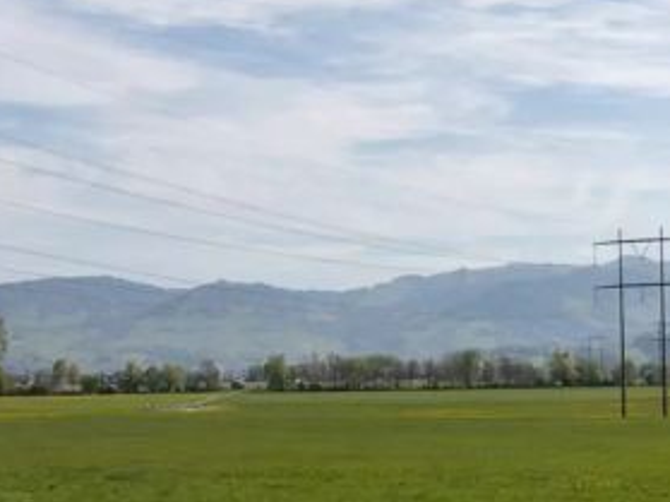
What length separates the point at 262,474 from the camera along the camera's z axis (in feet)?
233

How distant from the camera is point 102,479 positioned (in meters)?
68.8

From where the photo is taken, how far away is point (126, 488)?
62.9 m

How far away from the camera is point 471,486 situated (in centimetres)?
6304

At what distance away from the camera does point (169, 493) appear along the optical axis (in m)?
60.0

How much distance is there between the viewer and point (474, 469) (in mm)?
74469

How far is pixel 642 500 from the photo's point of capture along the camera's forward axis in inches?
2166
